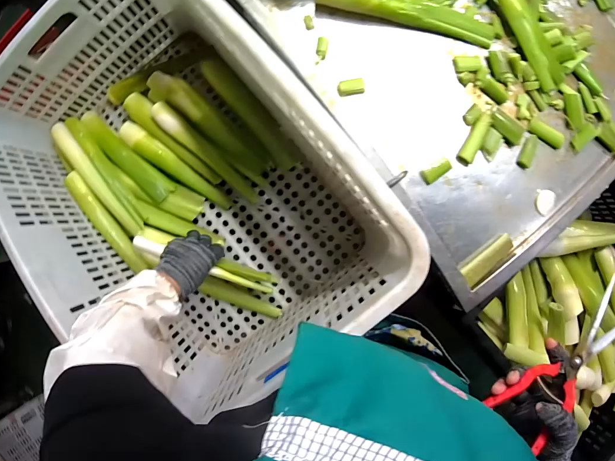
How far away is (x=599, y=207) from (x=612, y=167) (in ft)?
0.700

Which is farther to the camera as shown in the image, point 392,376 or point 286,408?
point 392,376

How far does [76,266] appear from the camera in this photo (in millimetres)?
467

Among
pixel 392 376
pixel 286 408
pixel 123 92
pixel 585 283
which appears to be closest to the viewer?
pixel 286 408

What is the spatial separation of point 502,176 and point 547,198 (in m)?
0.078

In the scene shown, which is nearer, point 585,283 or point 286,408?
point 286,408

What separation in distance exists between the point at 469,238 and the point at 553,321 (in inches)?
11.66

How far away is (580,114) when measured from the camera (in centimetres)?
38.6

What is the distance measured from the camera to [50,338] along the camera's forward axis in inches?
14.04

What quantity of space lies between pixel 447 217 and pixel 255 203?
1.151 feet

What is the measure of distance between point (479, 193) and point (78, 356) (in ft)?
1.573

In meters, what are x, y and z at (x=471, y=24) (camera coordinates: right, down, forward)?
(0.218, -0.272, 0.388)

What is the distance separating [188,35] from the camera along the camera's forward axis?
0.648 m

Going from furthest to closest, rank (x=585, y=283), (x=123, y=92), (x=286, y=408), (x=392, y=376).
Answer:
(x=123, y=92) > (x=585, y=283) > (x=392, y=376) > (x=286, y=408)

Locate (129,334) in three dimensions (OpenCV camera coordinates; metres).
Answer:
(-0.192, 0.113, 0.347)

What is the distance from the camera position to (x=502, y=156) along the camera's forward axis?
412 millimetres

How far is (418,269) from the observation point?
0.348 m

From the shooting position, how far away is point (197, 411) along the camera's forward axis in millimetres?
446

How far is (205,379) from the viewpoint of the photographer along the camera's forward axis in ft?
1.828

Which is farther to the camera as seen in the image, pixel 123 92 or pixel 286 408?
pixel 123 92

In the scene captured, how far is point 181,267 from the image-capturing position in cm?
51.9

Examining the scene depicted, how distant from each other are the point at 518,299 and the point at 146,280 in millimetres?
632

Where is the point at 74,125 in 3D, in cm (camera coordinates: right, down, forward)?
(-46.5, -20.6, 59.1)
